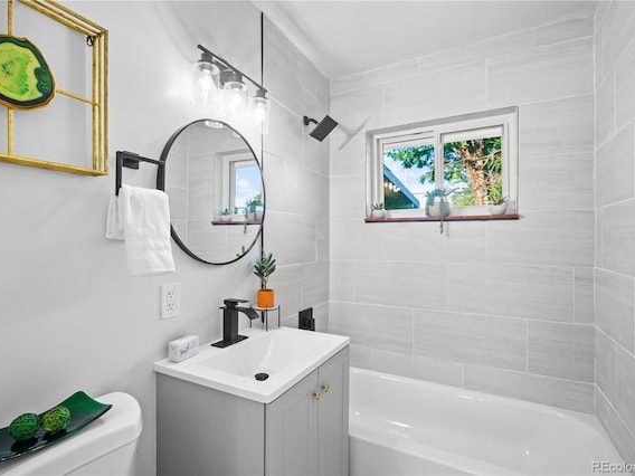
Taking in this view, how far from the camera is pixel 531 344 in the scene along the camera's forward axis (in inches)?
82.6

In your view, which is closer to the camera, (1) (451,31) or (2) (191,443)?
(2) (191,443)

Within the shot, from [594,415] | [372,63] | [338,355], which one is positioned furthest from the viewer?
[372,63]

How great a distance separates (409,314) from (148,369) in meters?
1.68

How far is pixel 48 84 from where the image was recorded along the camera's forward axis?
933 millimetres

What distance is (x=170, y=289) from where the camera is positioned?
1.32 metres

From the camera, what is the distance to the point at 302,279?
2.26 metres

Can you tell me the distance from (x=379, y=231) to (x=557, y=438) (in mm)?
1504

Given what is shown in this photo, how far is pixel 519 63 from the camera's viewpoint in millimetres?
2118

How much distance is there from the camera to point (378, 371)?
249 cm

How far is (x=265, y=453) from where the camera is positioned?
1.08 metres

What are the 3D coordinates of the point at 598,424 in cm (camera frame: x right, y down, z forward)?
(145, 96, 188)

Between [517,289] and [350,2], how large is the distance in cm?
185

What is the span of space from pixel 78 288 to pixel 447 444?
83.1 inches

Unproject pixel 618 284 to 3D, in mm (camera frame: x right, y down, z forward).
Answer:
(1348, 208, 1631)

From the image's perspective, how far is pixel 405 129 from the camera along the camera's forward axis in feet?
8.12

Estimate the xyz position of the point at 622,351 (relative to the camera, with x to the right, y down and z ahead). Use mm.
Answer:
(1335, 499, 1599)

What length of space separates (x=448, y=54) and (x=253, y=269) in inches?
72.6

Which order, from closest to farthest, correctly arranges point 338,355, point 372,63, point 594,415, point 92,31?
point 92,31
point 338,355
point 594,415
point 372,63

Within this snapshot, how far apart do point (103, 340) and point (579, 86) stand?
257 centimetres

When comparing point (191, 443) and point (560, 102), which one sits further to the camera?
point (560, 102)

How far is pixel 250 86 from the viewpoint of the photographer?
1.80 m

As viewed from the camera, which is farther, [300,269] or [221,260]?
[300,269]
